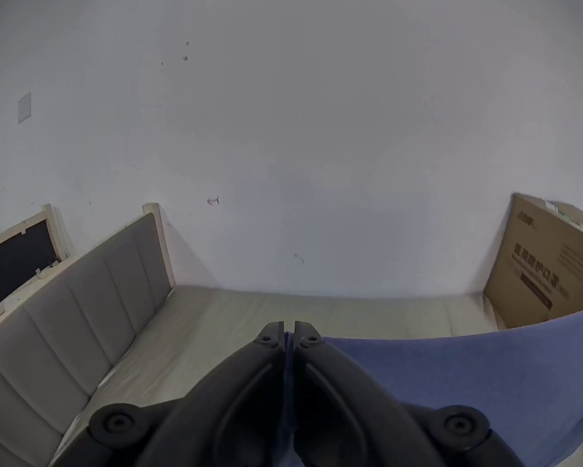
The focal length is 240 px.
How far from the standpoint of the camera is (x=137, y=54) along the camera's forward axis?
2.153 ft

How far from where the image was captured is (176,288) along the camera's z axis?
1.018 metres

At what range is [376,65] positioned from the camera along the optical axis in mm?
642

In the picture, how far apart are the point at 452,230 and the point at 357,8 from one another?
89.6cm

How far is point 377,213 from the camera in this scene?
2.799ft

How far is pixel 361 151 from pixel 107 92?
3.485 feet

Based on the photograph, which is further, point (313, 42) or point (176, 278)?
point (176, 278)

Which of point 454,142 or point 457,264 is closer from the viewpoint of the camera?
point 454,142

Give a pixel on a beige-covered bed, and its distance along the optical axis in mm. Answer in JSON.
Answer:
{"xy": [323, 318], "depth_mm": 874}

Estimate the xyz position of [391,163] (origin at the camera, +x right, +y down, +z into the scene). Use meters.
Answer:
(0.347, -0.239, 0.775)

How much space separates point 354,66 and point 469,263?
0.932 metres

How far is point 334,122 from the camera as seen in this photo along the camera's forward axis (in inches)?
29.05

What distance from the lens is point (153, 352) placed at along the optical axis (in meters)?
0.678

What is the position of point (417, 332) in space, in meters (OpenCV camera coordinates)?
(0.455, 0.366, 0.773)

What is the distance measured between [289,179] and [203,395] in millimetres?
807

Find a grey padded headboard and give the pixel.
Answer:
(55, 326)

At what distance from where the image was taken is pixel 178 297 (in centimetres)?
96.0

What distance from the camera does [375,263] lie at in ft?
3.065

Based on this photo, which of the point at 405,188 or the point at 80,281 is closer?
the point at 80,281
